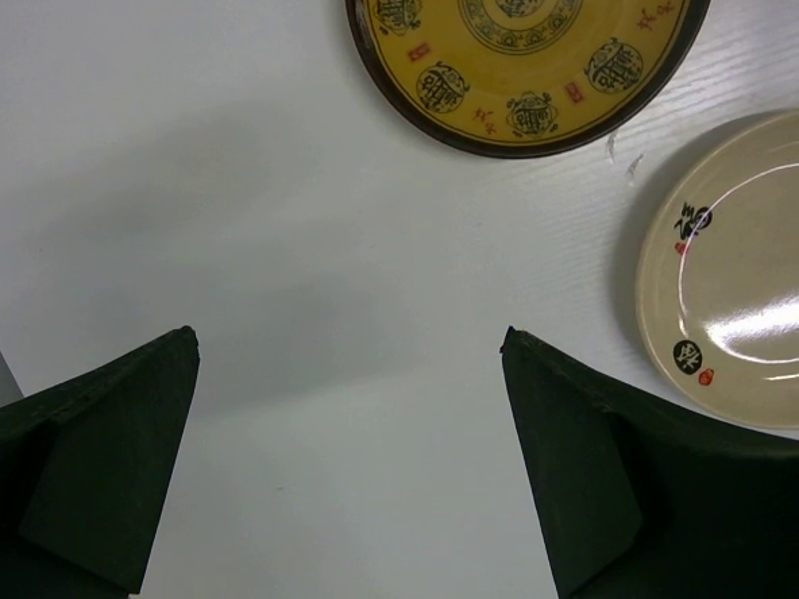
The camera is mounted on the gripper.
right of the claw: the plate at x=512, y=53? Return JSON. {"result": true}
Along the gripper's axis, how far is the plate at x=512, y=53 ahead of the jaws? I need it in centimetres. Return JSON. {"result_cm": 15}
